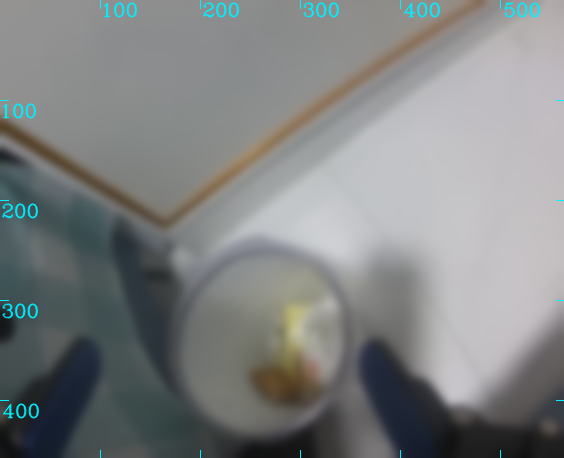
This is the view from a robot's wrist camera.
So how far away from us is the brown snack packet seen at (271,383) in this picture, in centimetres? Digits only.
40.9
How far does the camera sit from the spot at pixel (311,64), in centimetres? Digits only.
41.7
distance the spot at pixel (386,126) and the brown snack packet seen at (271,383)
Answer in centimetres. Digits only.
39.0
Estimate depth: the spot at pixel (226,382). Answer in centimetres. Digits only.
34.1
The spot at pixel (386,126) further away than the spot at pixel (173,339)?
Yes
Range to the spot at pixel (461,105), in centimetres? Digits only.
45.2
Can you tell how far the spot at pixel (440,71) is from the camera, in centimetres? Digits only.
48.0
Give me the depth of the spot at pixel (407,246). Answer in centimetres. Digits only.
42.8
